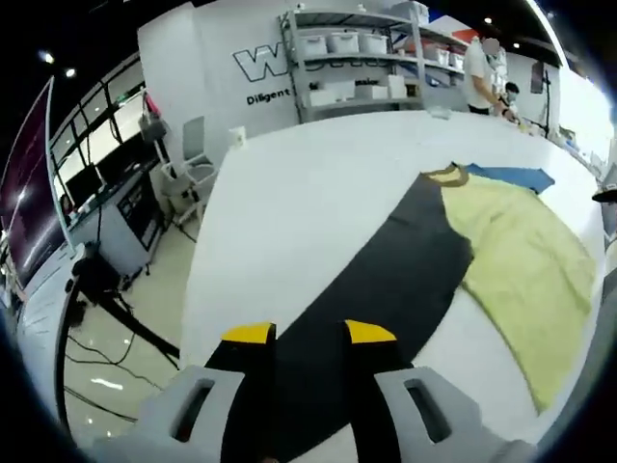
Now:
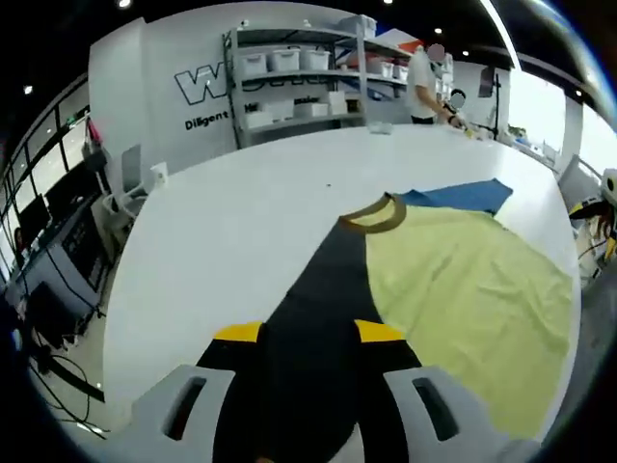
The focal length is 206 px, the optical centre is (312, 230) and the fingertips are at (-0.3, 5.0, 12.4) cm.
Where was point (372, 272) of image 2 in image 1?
[448, 210]
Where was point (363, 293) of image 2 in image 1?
[442, 223]
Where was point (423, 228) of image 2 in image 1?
[482, 189]
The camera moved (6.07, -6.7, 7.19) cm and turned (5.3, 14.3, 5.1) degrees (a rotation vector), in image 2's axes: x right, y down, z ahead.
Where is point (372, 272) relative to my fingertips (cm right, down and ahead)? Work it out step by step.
In image 1: (448, 210)
Lens distortion: too large to triangulate
Depth: about 22.7 cm
Right of the camera: about 6.9 cm
Down from the camera: about 4.8 cm
From the fingertips = (right, down, depth) - fingertips = (6.9, 4.8, 22.7) - (-0.3, 5.0, 12.4) = (7.2, -0.2, 10.3) cm
Would the fingertips close on that exact spot? no
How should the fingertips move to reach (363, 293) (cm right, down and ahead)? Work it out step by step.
In image 1: (442, 223)
Lens distortion: too large to triangulate
Depth: about 20.4 cm
Right of the camera: about 5.4 cm
Down from the camera: about 6.6 cm
From the fingertips = (right, down, depth) - fingertips = (5.4, 6.6, 20.4) - (-0.3, 5.0, 12.4) = (5.7, 1.6, 8.0) cm
Would the fingertips close on that exact spot? no
